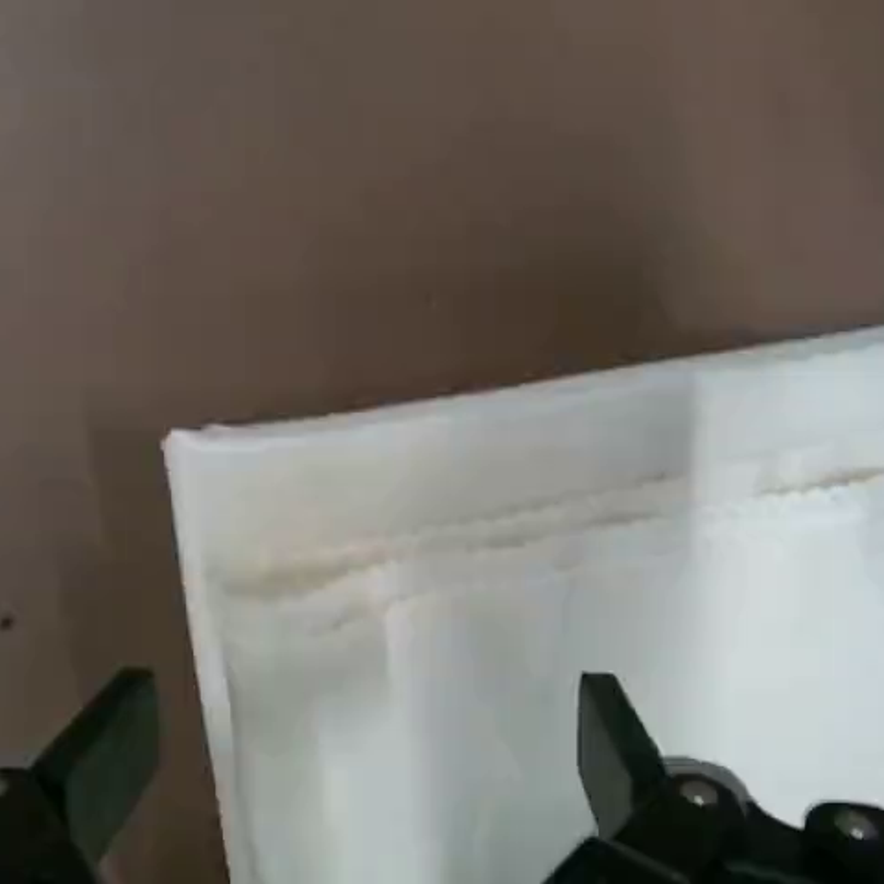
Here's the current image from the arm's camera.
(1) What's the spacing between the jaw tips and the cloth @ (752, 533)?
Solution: Approximately 13 cm
